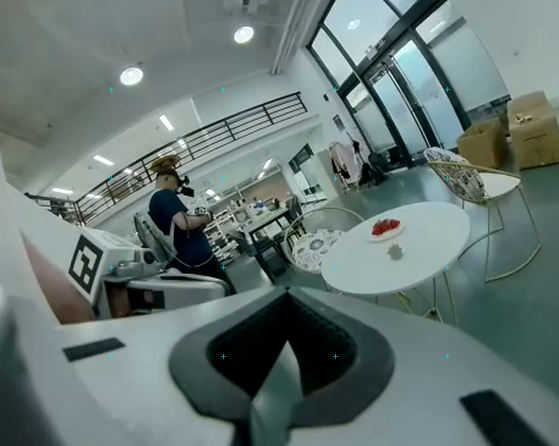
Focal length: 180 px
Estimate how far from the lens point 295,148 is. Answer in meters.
5.77
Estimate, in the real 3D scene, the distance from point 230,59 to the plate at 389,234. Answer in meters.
6.26
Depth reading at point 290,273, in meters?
2.43
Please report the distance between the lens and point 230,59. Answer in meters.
4.15
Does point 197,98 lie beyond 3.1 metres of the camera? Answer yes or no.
Yes.
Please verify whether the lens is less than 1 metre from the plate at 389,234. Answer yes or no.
Yes.
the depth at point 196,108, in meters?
4.51
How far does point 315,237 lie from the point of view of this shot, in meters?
1.26
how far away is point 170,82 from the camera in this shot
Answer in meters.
3.84
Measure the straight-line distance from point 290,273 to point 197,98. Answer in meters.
5.37
